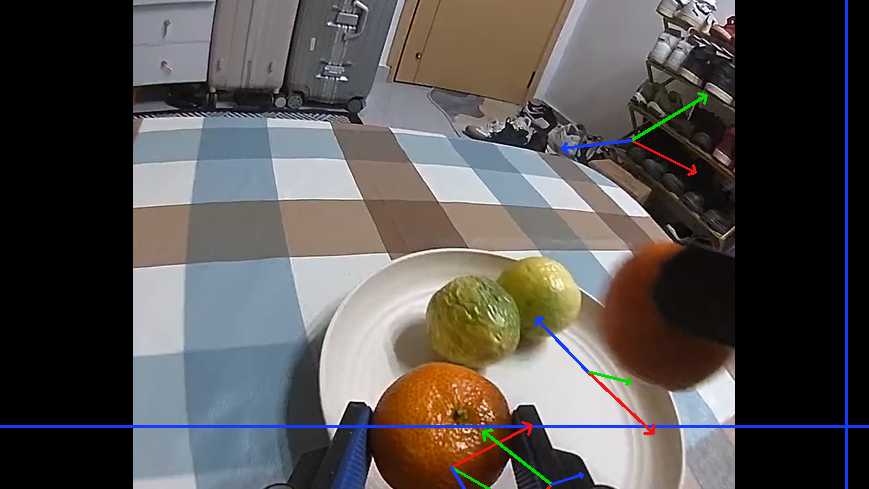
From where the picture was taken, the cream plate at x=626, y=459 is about 19.7cm away.
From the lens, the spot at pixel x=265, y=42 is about 133.8cm away.
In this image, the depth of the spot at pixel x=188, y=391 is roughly 16.4cm.
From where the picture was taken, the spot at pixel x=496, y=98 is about 247.6cm away.
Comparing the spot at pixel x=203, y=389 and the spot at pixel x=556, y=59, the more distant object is the spot at pixel x=556, y=59.
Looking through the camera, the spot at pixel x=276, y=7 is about 126.5cm away.
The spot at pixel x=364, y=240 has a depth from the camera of 28.9cm.
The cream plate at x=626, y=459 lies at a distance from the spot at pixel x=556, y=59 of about 259.7cm.
